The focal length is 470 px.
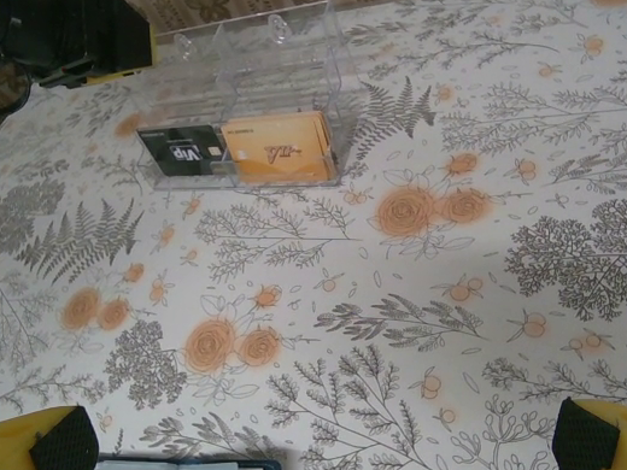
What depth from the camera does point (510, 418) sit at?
24.5cm

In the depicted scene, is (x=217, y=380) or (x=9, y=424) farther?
(x=217, y=380)

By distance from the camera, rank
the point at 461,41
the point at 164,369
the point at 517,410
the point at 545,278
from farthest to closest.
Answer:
the point at 461,41, the point at 164,369, the point at 545,278, the point at 517,410

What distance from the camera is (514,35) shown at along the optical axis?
406 millimetres

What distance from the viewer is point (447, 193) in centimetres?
34.0

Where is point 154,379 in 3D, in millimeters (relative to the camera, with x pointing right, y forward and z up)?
(-116, 343, -106)

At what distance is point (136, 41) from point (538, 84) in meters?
0.326

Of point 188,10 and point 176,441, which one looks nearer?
point 176,441

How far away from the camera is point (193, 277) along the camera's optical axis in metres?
0.384

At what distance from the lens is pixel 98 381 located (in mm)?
361

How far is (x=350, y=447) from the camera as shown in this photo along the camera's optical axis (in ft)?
0.875

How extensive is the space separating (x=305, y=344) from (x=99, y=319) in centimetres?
19.4

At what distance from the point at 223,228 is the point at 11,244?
0.270 meters

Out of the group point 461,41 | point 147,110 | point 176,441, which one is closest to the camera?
point 176,441

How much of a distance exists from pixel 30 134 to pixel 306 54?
40.0 cm

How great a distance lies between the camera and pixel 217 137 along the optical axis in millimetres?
390

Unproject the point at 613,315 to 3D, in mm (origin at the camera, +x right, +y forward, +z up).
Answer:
(166, 255, -45)

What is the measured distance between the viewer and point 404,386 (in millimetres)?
275

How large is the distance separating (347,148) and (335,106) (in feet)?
0.177

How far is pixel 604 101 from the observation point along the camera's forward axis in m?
0.335

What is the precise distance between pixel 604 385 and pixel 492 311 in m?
0.069

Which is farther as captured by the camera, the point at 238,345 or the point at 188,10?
the point at 188,10

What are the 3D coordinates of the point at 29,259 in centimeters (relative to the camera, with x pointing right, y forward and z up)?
(-28.9, 47.9, -2.5)
